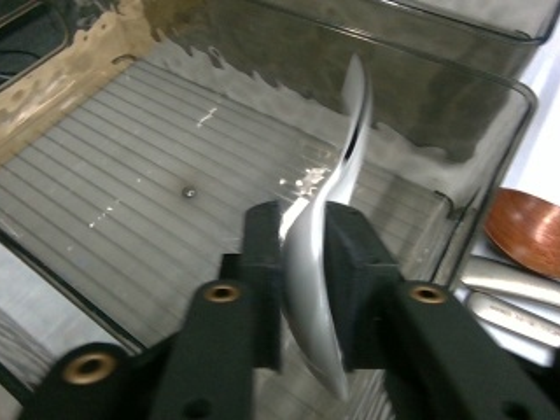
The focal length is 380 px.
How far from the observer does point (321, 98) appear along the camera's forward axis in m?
0.21

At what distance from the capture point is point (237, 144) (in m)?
0.23

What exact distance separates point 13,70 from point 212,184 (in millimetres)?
140

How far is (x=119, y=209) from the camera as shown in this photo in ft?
0.68

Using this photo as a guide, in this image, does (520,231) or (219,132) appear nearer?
(520,231)

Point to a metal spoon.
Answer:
(335, 200)

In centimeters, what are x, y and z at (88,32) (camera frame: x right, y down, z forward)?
(-12.8, -11.9, 24.9)

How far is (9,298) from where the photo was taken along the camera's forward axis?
182 millimetres

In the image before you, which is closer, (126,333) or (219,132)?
(126,333)

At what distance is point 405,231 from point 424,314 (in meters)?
0.14

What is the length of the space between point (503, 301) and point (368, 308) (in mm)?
135

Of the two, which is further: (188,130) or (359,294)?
(188,130)

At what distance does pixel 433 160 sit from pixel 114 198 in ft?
0.57

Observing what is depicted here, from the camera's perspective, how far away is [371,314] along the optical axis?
2.89 inches

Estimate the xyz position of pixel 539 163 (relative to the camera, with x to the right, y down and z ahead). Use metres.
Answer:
(0.150, -0.027, 0.223)

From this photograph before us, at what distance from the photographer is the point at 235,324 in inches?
2.39

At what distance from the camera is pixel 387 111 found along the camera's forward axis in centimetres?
19.2

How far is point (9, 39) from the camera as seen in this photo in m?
0.21
